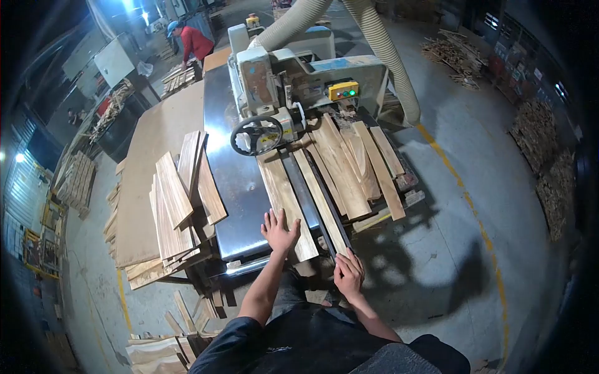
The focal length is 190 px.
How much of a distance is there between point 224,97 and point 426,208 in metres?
1.914

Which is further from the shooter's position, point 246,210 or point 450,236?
point 450,236

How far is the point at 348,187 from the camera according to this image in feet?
2.372

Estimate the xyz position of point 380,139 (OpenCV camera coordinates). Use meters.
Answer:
(0.398, -0.226, 0.815)

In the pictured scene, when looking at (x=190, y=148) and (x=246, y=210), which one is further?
(x=190, y=148)

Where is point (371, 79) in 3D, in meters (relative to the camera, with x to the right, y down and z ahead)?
(0.410, -0.592, 0.864)

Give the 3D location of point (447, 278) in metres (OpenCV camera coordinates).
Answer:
(1.401, 0.834, 1.196)

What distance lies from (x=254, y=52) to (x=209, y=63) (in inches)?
60.69

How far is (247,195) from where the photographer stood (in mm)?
786

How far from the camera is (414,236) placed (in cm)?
138.7

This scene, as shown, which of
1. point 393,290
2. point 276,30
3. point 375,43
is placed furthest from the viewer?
point 393,290

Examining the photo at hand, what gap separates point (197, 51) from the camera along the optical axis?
1959 millimetres

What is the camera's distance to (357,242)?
1.440 m

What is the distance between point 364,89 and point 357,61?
19.6cm

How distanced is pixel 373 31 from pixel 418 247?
1.615m

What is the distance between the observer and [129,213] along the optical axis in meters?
0.836

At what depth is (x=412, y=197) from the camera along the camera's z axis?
2.480ft

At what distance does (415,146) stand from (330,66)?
5.488 ft

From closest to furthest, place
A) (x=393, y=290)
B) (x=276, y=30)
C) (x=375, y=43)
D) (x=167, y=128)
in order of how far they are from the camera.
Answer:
(x=276, y=30)
(x=375, y=43)
(x=167, y=128)
(x=393, y=290)

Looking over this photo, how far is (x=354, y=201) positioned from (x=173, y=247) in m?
0.744

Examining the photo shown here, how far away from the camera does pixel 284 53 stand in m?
0.618

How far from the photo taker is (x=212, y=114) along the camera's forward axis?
1065mm

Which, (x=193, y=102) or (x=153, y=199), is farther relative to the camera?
(x=193, y=102)
